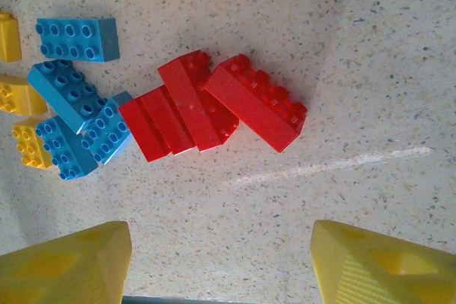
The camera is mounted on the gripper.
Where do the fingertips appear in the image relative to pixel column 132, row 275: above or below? above
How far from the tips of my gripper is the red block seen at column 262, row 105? 9.7 cm
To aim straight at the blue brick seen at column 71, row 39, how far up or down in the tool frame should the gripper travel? 3.2 cm up
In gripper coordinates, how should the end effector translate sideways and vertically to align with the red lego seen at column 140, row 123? 5.7 cm left, 2.1 cm down
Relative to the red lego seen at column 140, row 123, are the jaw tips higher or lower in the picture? lower
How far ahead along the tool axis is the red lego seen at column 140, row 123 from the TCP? 12.6 cm
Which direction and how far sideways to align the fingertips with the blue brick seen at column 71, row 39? 11.3 cm left
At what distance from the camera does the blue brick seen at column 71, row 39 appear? 22.6 cm
